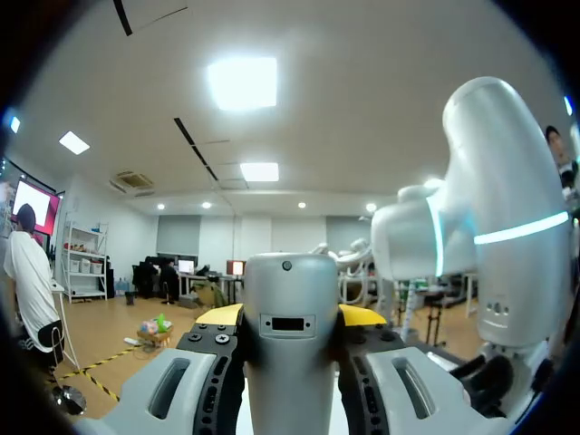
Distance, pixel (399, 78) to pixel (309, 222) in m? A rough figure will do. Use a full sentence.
From pixel (399, 78) to pixel (309, 222) it is 4.0 m.
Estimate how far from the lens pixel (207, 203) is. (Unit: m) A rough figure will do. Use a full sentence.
From where the picture was taken, pixel (207, 203) is about 4.2 m away.
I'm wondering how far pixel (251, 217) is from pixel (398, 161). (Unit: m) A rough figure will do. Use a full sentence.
The distance of pixel (398, 161) from pixel (251, 217) is about 3.6 m.
